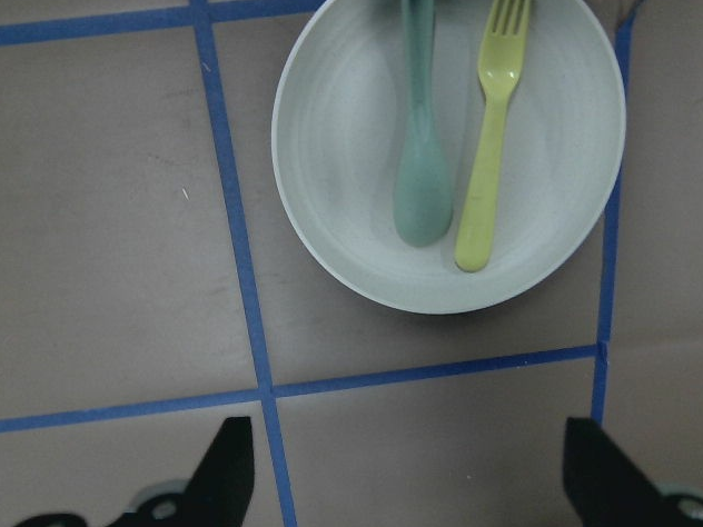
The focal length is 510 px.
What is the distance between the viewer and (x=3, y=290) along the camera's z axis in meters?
0.32

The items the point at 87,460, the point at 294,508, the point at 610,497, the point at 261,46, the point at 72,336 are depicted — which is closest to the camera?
the point at 610,497

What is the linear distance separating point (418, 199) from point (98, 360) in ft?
0.76

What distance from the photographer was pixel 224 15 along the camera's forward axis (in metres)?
0.28

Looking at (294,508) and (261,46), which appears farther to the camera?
(294,508)

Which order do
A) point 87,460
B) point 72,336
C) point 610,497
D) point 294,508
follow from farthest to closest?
point 294,508 > point 87,460 > point 72,336 > point 610,497

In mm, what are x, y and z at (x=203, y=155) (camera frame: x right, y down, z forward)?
(-87, -63, 301)

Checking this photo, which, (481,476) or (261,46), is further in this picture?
(481,476)

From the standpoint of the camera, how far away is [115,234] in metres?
0.31

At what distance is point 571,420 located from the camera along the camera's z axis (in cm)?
14.2

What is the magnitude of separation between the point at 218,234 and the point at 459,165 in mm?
154

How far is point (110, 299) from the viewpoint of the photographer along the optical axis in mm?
324

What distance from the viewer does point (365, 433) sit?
1.223ft

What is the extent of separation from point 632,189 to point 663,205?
2.6 cm

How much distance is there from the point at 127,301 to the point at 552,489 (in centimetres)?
34.7

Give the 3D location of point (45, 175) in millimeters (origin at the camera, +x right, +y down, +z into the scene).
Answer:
(-176, -51, 296)

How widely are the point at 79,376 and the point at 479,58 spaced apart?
1.044 ft

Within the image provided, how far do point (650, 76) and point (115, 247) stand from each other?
13.44 inches

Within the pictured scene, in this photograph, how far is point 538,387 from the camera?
1.226ft

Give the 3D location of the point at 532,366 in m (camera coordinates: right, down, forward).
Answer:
(0.130, 0.074, 0.368)

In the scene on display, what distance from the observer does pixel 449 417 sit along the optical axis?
0.38 meters

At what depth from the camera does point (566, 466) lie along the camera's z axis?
0.14 metres

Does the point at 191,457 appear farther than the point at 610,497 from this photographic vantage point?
Yes
